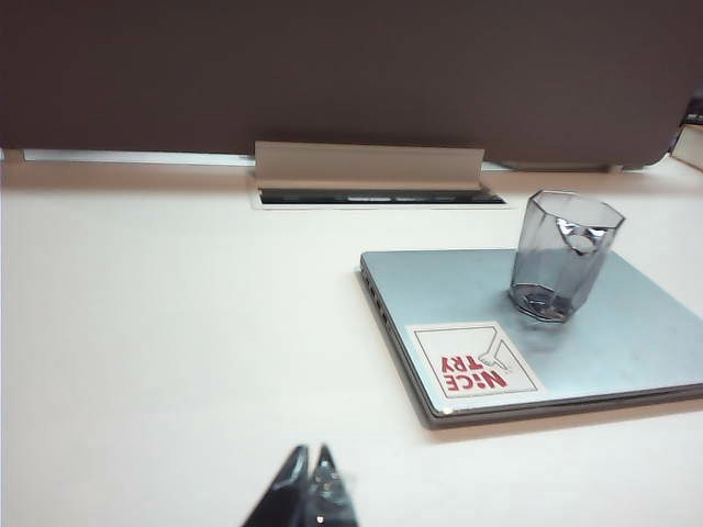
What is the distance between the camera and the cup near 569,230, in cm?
About 41.4 cm
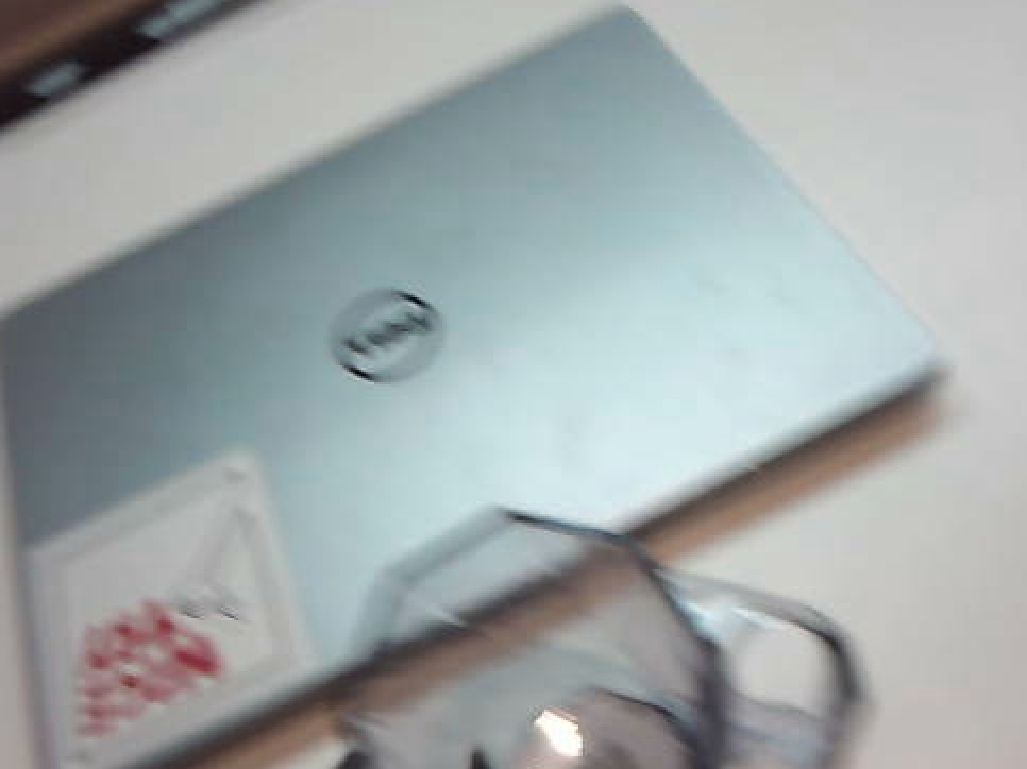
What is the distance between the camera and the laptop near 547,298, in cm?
About 35.9 cm
